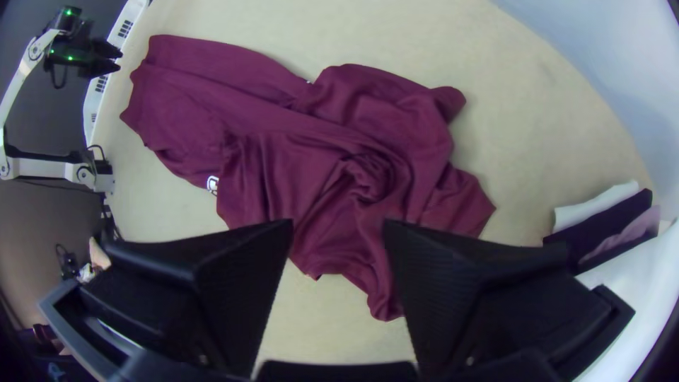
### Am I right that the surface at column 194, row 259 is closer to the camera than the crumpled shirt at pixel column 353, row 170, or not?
yes

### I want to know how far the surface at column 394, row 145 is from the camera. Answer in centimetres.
22.0 cm

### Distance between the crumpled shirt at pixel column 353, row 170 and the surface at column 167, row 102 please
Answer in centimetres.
33.1 cm

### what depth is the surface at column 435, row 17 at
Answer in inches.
8.8 in

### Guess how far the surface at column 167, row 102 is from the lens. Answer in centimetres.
31.9 cm

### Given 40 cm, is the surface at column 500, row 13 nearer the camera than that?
yes

